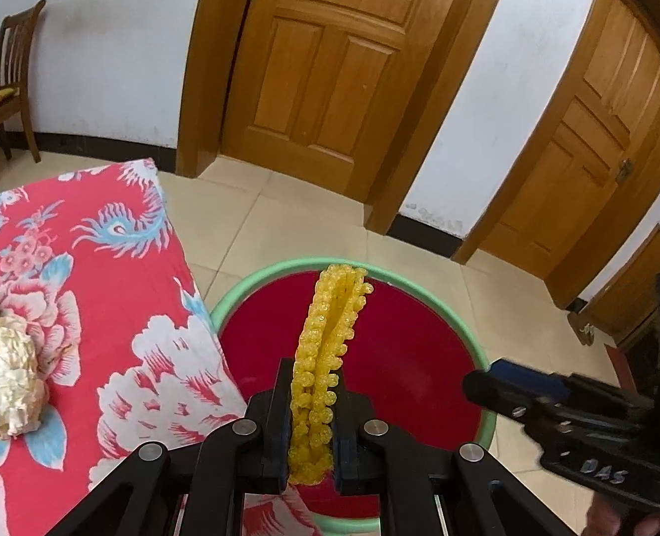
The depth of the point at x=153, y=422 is 13.0 centimeters.
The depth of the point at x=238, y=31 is 99.6 centimeters.
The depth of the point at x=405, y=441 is 6.8 centimeters.
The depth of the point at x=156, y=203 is 24.7 centimeters.
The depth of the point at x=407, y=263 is 126.9 centimeters.
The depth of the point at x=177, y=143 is 111.6 centimeters.
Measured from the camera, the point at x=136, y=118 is 104.6 centimeters away.
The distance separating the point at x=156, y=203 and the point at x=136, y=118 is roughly 122.2 centimeters.
